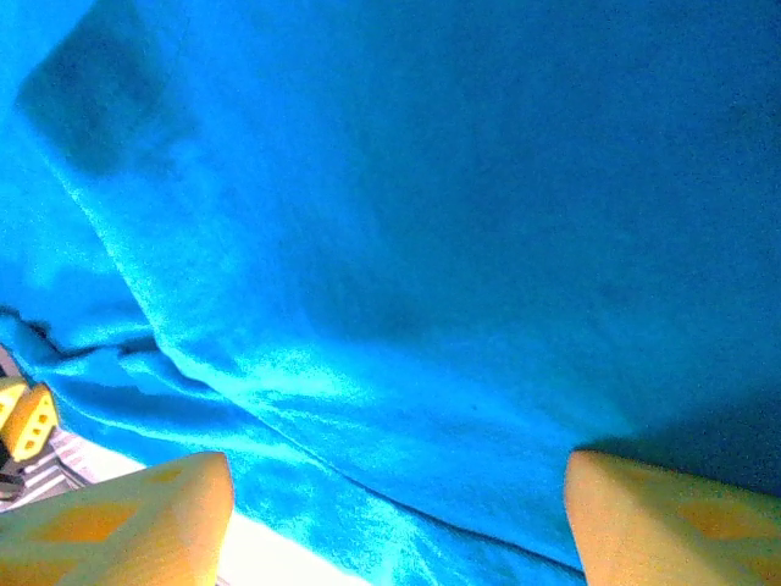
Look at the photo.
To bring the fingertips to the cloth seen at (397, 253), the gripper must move 1 mm left, 38 mm up and 22 mm forward.
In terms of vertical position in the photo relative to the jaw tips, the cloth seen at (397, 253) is further up.
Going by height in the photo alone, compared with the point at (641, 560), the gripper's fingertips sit higher.
